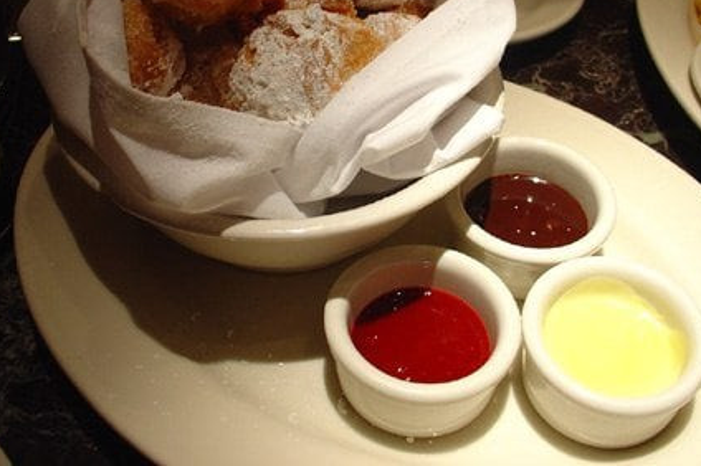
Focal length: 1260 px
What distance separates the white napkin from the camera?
The camera is 448 mm from the white napkin.
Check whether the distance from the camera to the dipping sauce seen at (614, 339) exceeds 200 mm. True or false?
true
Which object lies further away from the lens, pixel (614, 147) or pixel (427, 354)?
Pixel (614, 147) is deeper.
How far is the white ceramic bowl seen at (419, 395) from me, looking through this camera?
About 438 mm from the camera.
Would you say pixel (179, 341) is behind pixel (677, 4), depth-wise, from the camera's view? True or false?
false
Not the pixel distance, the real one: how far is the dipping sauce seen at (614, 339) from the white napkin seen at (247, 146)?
Just about 156 mm.
